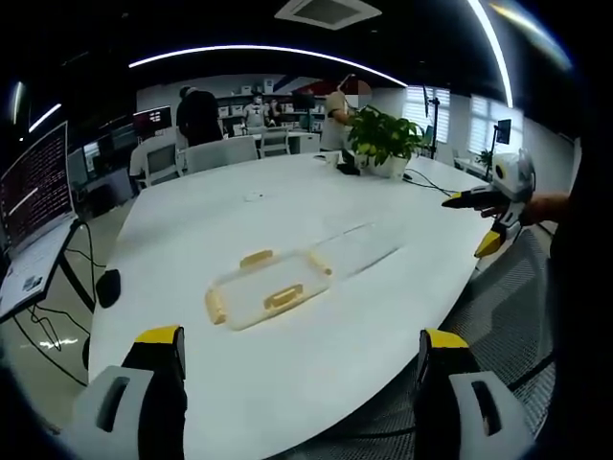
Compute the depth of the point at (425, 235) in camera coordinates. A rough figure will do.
0.45 metres
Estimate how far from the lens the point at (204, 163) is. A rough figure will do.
1.01 metres
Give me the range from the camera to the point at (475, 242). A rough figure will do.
0.42 metres
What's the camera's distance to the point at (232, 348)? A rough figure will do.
0.22 metres
